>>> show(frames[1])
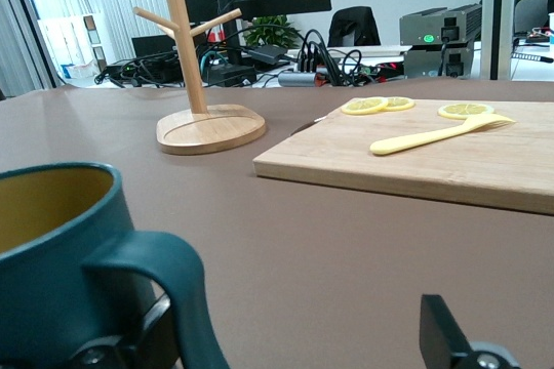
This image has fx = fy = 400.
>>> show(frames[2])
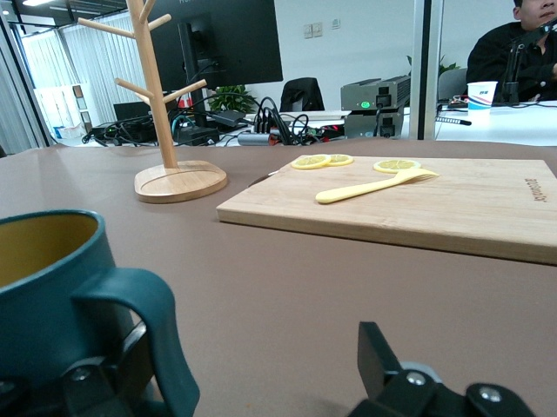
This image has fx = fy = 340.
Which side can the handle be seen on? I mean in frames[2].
left

